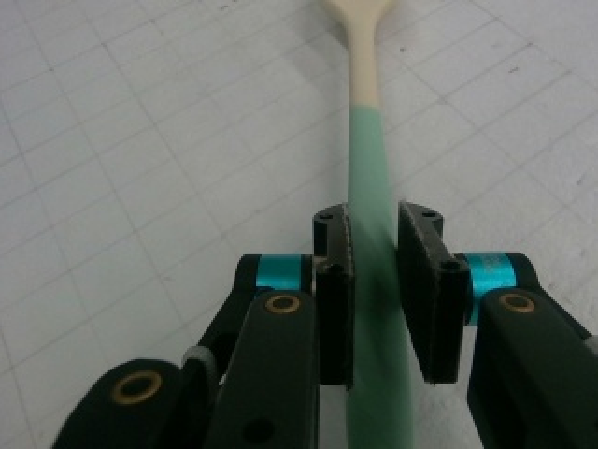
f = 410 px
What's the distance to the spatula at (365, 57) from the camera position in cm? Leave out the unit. 13.9
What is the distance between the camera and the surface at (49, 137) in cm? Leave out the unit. 16.6
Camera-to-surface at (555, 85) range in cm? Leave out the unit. 14.5
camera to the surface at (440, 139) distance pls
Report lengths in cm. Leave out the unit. 14.1
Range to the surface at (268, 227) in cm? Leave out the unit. 13.4
